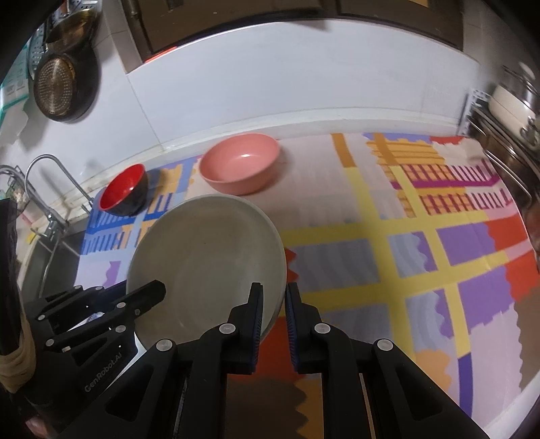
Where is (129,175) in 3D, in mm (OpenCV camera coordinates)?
(-307, -122, 353)

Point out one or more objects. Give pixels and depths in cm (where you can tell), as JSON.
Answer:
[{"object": "colourful mat", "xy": [405, 236], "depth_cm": 23.7}, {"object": "strainer", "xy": [60, 88]}, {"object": "tap", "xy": [55, 218]}, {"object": "pink bowl", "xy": [241, 162], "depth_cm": 34.5}, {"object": "red bowl", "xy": [124, 190]}, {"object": "large grey bowl", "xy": [206, 256], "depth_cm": 18.1}]

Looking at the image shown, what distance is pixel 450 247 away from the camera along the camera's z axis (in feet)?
0.69

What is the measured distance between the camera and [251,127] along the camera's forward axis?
370 mm

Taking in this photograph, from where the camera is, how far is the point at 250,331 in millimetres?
79

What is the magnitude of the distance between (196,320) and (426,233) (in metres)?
0.30

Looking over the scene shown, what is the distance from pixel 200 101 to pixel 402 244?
1.342 ft

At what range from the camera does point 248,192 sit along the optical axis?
1.004 feet

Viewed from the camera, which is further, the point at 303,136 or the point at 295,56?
the point at 303,136

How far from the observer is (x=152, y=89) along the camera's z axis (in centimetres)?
27.5

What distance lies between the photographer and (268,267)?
0.15 meters

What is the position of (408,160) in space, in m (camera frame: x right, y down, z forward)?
(0.256, -0.135, 0.315)

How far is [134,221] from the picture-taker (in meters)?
0.34

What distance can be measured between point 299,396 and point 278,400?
0.02 meters

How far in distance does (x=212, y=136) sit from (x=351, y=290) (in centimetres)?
37.5

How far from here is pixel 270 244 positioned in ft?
0.46

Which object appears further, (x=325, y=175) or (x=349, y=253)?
(x=325, y=175)
